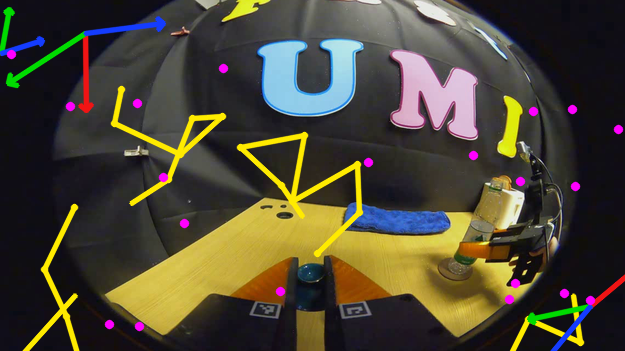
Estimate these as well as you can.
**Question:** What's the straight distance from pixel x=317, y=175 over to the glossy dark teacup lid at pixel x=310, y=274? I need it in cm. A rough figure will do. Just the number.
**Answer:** 48

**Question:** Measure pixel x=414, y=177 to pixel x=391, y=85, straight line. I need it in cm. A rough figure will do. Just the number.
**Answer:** 34

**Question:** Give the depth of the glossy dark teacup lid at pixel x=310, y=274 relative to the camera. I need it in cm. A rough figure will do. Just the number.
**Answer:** 11

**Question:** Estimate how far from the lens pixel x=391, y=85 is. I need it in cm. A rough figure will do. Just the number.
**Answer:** 42

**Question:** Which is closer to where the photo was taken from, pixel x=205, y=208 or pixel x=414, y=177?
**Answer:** pixel x=414, y=177

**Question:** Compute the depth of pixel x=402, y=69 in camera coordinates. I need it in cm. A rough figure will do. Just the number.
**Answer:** 39

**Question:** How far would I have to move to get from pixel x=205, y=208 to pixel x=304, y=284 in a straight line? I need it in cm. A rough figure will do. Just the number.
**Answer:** 70

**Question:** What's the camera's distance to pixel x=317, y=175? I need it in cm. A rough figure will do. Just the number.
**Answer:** 59

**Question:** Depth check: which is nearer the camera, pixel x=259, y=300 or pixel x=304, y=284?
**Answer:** pixel x=259, y=300

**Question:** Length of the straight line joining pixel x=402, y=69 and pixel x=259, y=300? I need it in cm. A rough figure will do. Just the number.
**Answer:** 63

